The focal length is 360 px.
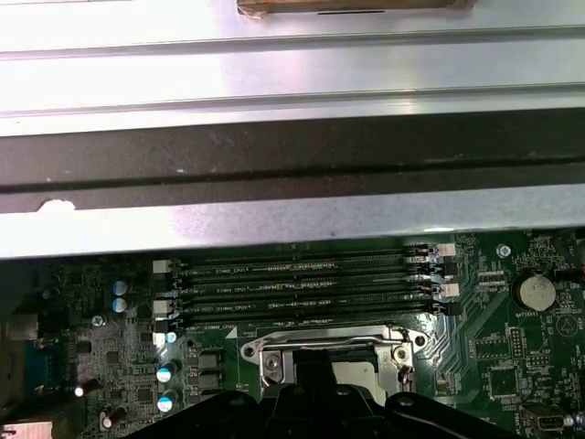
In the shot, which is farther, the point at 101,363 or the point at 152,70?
the point at 152,70

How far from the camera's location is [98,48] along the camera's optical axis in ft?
0.761

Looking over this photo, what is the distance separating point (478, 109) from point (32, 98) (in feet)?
0.948

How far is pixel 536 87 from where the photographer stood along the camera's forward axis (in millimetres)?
237

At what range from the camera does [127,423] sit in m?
0.194

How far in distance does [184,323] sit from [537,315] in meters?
0.195

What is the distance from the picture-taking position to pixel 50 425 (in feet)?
0.545

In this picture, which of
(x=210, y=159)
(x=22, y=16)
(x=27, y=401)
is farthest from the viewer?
(x=22, y=16)

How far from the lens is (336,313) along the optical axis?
7.82 inches

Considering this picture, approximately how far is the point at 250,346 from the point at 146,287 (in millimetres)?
66

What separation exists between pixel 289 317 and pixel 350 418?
104 millimetres

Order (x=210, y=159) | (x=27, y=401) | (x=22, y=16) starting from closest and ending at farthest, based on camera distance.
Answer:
(x=210, y=159)
(x=27, y=401)
(x=22, y=16)

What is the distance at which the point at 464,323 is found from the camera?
0.201 m

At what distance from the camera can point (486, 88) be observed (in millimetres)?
236

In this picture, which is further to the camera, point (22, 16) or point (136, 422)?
point (22, 16)

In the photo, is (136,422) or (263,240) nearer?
(263,240)

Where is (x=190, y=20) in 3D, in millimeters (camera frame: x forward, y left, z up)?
(234, 65, 132)

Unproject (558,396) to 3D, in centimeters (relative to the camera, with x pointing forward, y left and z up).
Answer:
(19.9, -14.9, -9.6)

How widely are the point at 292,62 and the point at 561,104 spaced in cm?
17.9

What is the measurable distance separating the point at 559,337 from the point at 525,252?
0.050 meters

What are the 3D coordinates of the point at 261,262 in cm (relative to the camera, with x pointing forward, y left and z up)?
(20.0, 1.6, -2.1)

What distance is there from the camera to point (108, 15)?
0.233m

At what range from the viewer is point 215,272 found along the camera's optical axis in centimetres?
19.9
